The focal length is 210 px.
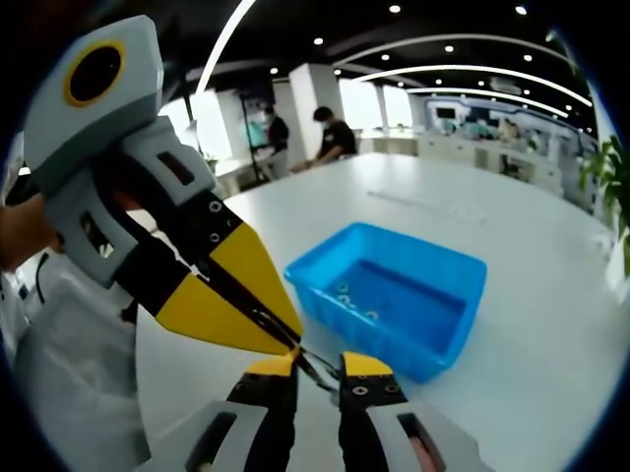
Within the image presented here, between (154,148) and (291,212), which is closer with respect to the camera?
(154,148)

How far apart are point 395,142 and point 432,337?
3.046m

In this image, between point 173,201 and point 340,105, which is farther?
point 340,105

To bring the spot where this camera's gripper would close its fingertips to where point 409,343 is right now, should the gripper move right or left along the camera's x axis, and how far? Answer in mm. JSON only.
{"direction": "right", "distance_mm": 59}

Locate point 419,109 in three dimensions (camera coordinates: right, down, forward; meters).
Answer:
(2.809, -3.923, 4.242)

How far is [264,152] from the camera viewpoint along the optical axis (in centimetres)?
200.1

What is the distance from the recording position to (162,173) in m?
0.064

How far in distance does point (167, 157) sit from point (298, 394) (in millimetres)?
185

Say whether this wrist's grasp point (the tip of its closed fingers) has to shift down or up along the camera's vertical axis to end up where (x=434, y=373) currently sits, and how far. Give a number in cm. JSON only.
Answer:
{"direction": "down", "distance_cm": 2.6}

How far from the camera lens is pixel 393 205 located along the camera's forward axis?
1.402 feet

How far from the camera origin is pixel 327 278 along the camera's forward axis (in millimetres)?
242

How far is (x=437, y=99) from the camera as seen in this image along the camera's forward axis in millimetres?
3638

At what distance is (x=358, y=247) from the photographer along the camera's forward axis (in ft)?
0.874

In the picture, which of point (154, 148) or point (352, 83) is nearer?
point (154, 148)

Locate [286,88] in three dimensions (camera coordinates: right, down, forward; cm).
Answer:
(-60.2, -320.8, 311.6)

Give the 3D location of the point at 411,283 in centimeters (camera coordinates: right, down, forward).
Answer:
(10.9, 3.7, 22.3)

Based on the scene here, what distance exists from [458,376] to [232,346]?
178mm

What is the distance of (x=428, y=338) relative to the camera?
162 millimetres

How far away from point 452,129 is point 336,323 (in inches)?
218.26

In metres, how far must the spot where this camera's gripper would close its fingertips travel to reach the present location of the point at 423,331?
0.107

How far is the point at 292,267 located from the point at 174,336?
18.8 centimetres

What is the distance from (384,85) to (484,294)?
18.810 feet

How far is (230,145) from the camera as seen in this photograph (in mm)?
3021

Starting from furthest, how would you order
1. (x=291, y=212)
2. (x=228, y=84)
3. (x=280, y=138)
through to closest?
(x=228, y=84), (x=280, y=138), (x=291, y=212)

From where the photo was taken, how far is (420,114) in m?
4.321

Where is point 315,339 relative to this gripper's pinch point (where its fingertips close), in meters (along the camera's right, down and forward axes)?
(-0.006, 0.024, 0.066)

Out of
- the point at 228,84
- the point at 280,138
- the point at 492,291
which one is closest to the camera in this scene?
the point at 492,291
